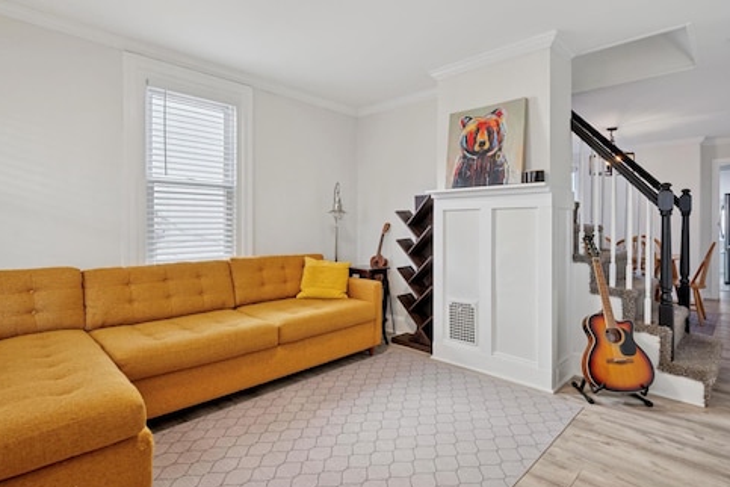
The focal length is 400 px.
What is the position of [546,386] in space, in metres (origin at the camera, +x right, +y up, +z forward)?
(1.28, -1.00, 2.82)

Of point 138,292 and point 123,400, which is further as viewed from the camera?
point 138,292

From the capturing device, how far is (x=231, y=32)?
2786mm

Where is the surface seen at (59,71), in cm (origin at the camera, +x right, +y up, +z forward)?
(-208, 118, 268)

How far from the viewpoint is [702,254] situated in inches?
241

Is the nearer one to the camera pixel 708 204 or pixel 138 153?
pixel 138 153

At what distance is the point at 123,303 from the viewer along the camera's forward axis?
8.92 ft

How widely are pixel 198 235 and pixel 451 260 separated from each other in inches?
86.1

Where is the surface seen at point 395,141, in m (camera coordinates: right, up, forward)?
(0.34, 1.14, 4.33)

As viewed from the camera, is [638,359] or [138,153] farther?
[138,153]

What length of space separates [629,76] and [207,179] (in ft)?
12.4

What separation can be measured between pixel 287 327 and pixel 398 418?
3.13 ft

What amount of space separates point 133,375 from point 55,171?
156 cm

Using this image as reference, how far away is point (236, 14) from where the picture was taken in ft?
8.31

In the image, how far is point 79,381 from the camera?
1.68 m

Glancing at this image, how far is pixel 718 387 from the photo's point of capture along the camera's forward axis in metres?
2.84

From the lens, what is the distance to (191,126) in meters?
3.35

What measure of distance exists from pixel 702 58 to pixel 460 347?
3018 millimetres

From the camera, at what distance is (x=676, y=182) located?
610 cm

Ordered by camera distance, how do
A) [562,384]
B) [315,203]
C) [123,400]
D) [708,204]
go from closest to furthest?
1. [123,400]
2. [562,384]
3. [315,203]
4. [708,204]

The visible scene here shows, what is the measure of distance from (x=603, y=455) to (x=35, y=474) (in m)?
2.41

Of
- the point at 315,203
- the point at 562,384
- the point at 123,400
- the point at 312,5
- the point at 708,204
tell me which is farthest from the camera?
the point at 708,204

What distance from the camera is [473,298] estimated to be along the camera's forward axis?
3233 mm
